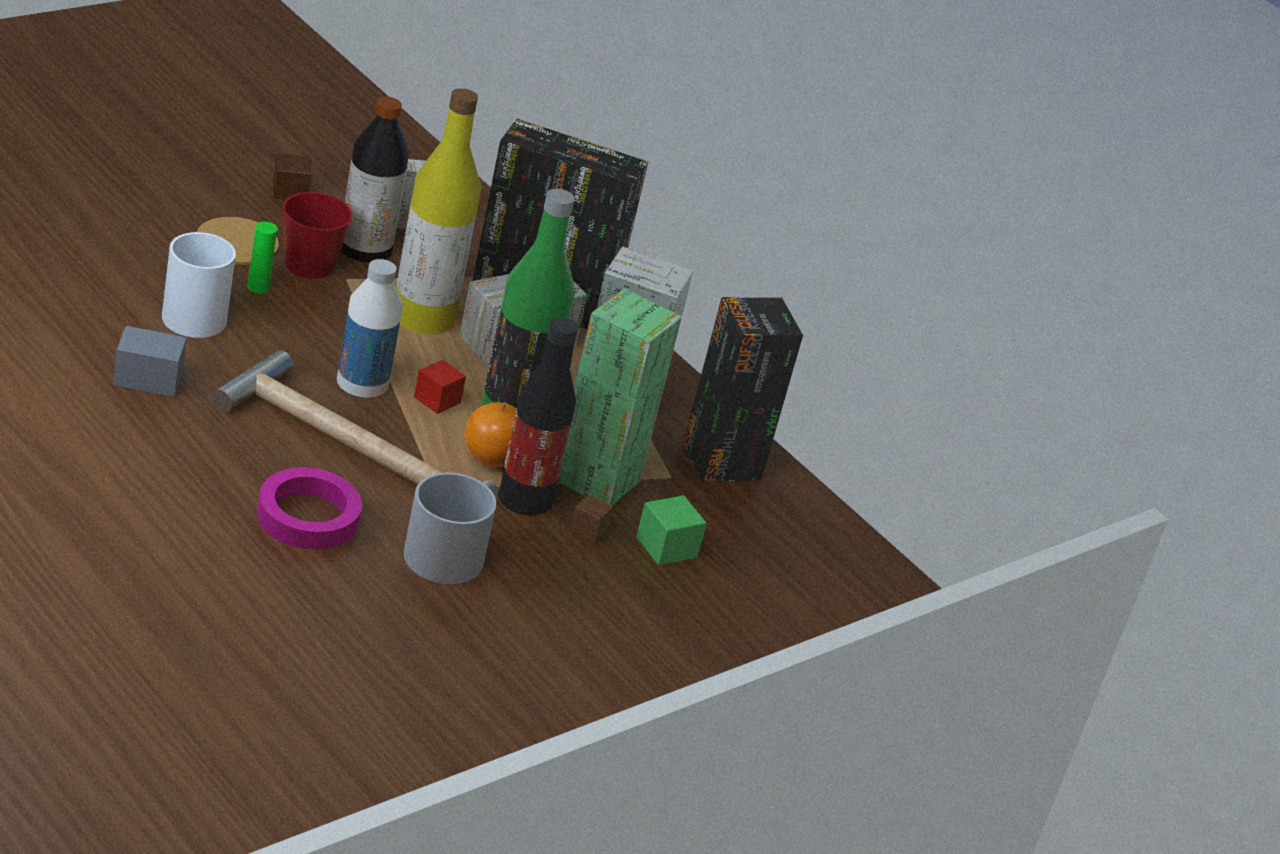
The true length of the box seen at <742, 388>, not its pixel size, is 0.22 m.
The real width of the bottle seen at <440, 225> is roughly 0.07 m.
The real width of the box seen at <742, 388> is roughly 0.10 m.
